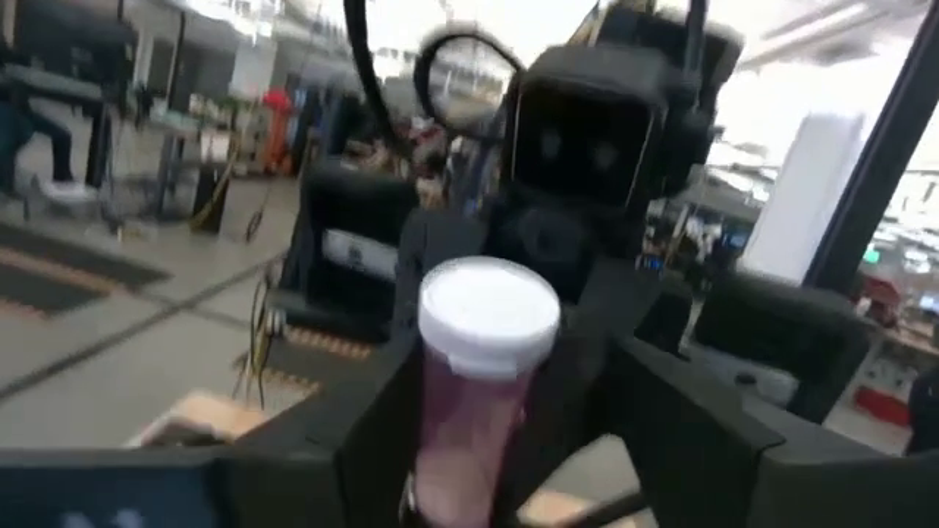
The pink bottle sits 0.024 m from the gripper's fingertips.
